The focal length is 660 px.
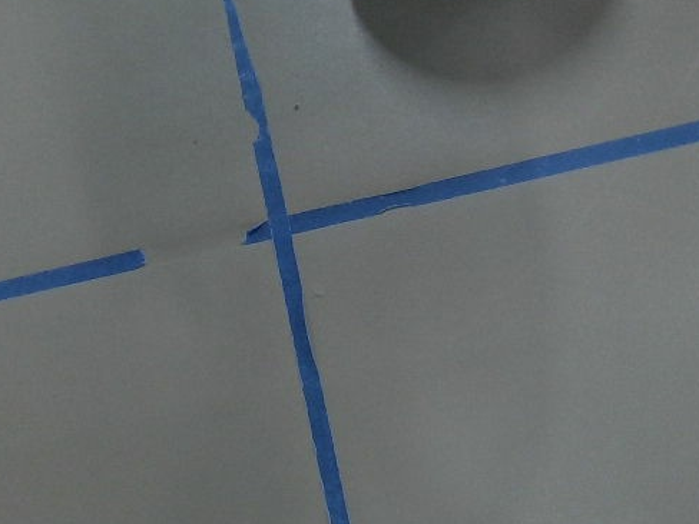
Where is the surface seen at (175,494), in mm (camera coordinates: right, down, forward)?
(-88, 118, 334)

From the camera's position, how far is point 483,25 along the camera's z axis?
330 mm

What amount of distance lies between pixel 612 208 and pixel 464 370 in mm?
106

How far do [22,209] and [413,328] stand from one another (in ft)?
0.695

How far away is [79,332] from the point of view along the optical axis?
1.120 feet

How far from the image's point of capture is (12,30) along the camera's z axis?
0.351 metres

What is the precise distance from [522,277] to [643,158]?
0.082m

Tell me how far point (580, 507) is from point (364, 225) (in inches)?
6.80

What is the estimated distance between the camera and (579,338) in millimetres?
321

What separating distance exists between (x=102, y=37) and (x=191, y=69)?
0.051 metres

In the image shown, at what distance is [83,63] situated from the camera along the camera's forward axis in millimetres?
347

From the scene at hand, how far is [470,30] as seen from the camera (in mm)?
330

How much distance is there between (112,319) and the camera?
34.0cm

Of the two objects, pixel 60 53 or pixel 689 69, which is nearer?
pixel 689 69

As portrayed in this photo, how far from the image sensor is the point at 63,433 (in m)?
0.340

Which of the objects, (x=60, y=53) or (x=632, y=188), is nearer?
(x=632, y=188)

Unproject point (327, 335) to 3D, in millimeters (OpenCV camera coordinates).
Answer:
(-11, 37, 331)

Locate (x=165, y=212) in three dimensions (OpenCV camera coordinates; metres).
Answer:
(-0.094, -0.025, 0.340)

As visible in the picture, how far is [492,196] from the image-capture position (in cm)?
32.7

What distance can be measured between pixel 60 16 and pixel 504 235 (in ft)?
0.839
